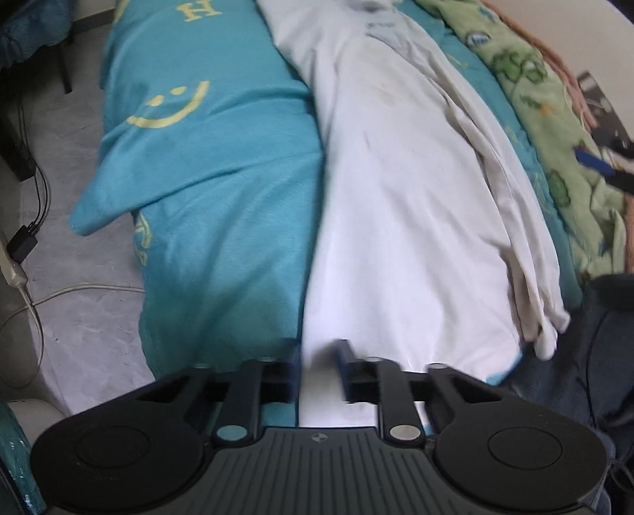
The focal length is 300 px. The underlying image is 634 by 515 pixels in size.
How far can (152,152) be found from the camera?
0.18 metres

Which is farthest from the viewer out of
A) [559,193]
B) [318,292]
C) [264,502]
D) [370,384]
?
[559,193]

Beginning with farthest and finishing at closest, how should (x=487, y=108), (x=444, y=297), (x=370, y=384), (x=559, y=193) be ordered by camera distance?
(x=559, y=193)
(x=487, y=108)
(x=444, y=297)
(x=370, y=384)

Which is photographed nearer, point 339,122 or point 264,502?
point 264,502

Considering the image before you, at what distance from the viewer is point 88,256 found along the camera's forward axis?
464 mm

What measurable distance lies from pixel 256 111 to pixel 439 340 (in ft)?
0.70

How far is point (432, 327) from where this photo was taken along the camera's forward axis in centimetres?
18.6

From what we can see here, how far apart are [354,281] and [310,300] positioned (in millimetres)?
29

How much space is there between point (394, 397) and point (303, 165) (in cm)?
16.6

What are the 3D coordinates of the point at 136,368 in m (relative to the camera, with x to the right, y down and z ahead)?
(-0.344, 0.170, 0.457)

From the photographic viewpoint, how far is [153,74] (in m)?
0.19

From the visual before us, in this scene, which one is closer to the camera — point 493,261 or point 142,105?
point 142,105

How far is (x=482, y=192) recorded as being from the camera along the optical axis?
243 mm

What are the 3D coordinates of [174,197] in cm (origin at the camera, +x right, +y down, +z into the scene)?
(-10.2, -5.6, 18.4)

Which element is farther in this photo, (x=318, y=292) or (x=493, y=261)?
(x=493, y=261)

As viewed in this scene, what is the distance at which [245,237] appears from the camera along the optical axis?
178 mm

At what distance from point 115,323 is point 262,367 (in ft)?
1.72

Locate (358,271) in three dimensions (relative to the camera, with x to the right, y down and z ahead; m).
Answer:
(0.022, -0.004, 0.174)

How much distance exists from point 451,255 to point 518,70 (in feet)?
2.17

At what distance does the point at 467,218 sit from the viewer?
230mm

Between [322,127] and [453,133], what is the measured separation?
0.16 meters

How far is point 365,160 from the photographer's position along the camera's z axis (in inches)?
7.94

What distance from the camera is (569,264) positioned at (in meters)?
0.38
